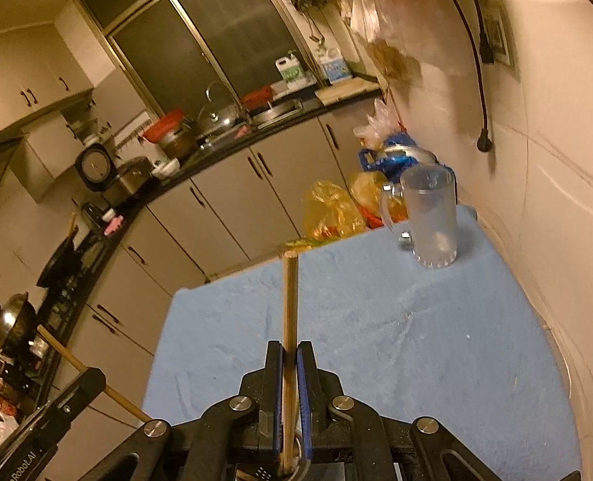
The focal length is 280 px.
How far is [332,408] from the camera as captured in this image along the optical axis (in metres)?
0.072

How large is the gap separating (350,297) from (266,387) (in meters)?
0.367

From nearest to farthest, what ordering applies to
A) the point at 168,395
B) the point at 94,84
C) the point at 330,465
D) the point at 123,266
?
the point at 330,465, the point at 168,395, the point at 123,266, the point at 94,84

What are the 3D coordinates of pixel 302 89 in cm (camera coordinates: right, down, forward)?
(4.9, -98.2, 157.6)

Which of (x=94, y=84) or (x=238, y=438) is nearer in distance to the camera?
(x=238, y=438)

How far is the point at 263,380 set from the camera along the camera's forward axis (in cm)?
8.7

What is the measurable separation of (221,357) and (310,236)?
0.549 metres

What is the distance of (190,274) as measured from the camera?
1.674 metres

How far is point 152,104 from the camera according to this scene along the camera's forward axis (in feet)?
5.265

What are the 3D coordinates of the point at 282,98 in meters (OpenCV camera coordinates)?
(-0.079, -0.918, 1.593)

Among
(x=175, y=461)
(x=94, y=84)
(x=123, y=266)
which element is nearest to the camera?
(x=175, y=461)

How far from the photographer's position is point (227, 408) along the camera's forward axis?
0.229 feet

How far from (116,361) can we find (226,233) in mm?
973

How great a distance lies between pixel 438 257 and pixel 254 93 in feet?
5.372

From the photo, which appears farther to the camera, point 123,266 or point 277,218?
point 277,218

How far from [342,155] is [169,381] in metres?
1.236

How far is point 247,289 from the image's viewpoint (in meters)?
0.547

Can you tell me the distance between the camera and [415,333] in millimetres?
342

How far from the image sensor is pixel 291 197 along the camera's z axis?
1.491 m

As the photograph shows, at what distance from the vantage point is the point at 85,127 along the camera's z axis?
142.1 centimetres

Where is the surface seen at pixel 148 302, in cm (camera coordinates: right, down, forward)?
(-75.8, 30.2, 123.1)

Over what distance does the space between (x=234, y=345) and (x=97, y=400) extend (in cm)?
82.1

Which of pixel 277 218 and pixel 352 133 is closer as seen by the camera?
pixel 352 133
